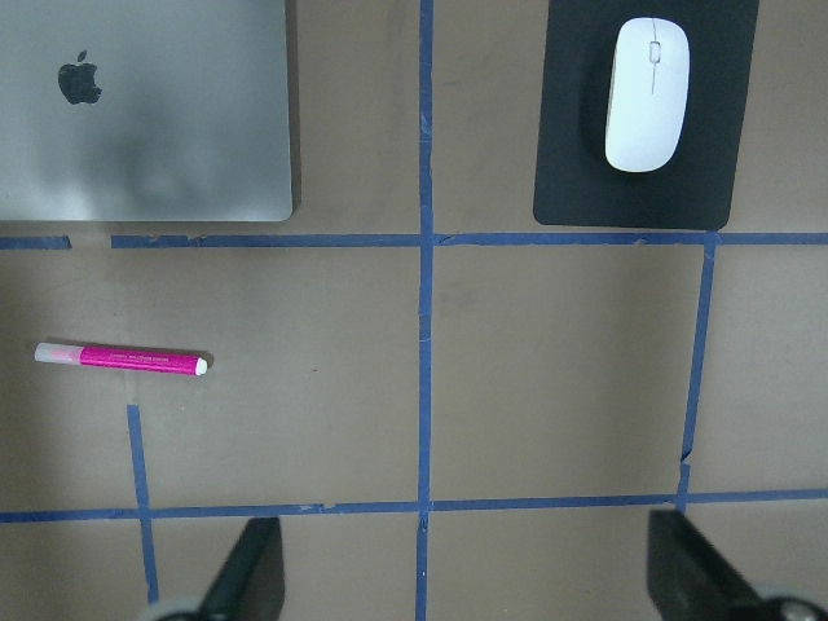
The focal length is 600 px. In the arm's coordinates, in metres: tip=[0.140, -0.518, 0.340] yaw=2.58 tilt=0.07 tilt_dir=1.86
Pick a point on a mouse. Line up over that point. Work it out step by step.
Mouse: at (651, 64)
Spot straight below the gripper: (410, 315)
Offset right in the image ≈ 0.183 m
Offset up in the image ≈ 0.191 m
Image right, in the arm's axes = (cos(yaw), sin(yaw)) = (cos(2.58), sin(2.58)) = (-0.846, 0.533)
Image up, in the arm's axes = (-sin(yaw), cos(yaw)) = (-0.533, -0.846)
Move = offset right × image right + offset up × image up = 0.183 × (-0.846, 0.533) + 0.191 × (-0.533, -0.846) = (-0.257, -0.064) m
Target = tip + move = (0.140, -0.518) + (-0.257, -0.064) = (-0.117, -0.582) m
Distance to move = √((-0.257)² + (-0.064)²) = 0.265 m
Lined up to begin with (within 0.02 m)? 0.265 ≥ 0.02, so no
